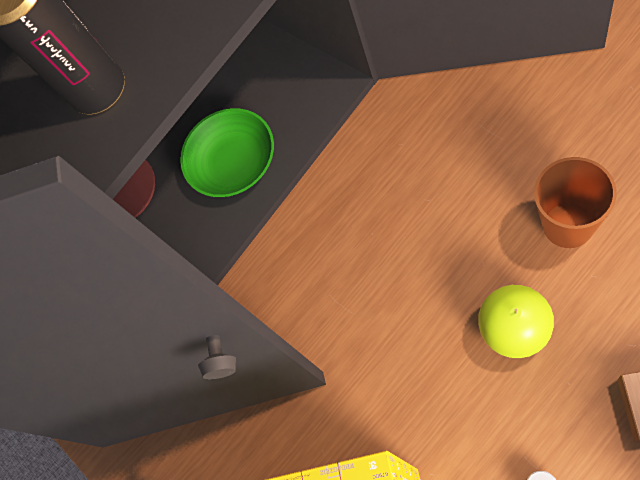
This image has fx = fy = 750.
Q1. How far is the cup from me, looking through this camera?
Options: 30.6 in | 6.8 in | 14.5 in | 64.7 in
A1. 30.6 in

Q2. gripper aperture needed for the bowl?
Options: 4.5 in | 16.6 in | 31.9 in | 8.6 in
A2. 4.5 in

